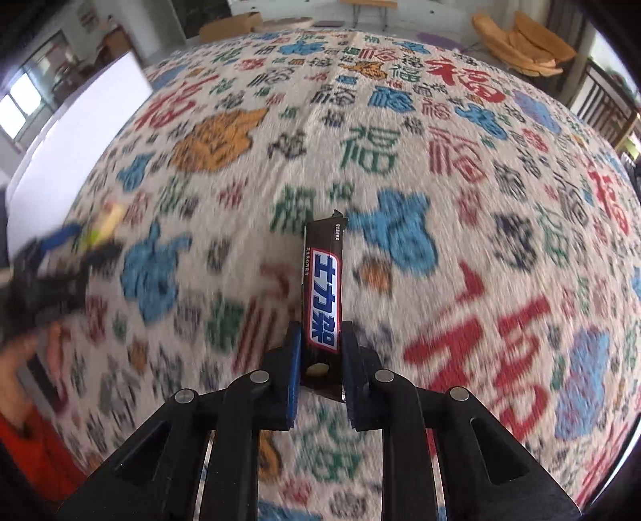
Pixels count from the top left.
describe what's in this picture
A black gripper holds a small dark-wrapped bar over a cream cloth covered in colourful printed characters and figures, with another black device and a person's hand at the left and furniture in the background.
What's the depth to the surface at (456, 167), in centimetres? Digits only.
16.0
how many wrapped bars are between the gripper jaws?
There is one wrapped bar between the jaws.
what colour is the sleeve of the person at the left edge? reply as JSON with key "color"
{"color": "orange-red"}
For the surface at (311, 188) and the brown chocolate bar at pixel (324, 288), how much farther from the camera is the first, in centimetres? Digits only.
4.7
